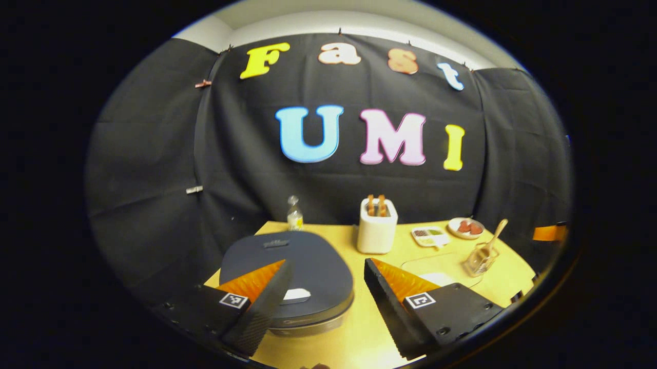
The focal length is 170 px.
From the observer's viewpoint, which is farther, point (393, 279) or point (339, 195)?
point (339, 195)

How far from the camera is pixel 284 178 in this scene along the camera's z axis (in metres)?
0.777

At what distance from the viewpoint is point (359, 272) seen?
44.4 centimetres

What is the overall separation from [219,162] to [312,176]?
534mm

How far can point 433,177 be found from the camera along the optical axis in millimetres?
730

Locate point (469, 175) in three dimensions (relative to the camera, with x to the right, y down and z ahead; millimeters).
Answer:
(839, -87, 707)

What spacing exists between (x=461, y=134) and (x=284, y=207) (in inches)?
43.22

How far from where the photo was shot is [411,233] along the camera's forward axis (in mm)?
651

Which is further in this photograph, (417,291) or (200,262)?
(200,262)

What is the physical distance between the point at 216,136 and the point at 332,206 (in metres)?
0.789

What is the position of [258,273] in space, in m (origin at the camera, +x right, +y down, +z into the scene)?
(-0.056, 0.078, 0.106)

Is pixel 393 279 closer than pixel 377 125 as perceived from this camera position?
Yes

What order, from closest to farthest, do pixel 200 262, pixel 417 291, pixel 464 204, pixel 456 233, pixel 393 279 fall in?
pixel 417 291 → pixel 393 279 → pixel 456 233 → pixel 200 262 → pixel 464 204

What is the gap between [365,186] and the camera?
0.763 metres

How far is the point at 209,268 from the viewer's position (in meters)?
0.671

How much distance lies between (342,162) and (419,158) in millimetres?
392

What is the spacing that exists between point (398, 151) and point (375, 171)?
16.1cm

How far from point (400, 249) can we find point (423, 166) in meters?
0.475

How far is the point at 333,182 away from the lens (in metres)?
0.767

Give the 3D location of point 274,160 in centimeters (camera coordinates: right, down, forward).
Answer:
(-26.7, -15.8, 76.6)

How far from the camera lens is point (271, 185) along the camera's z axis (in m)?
0.775

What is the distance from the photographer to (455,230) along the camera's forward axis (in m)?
0.579

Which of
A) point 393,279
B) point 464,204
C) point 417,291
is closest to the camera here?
point 417,291
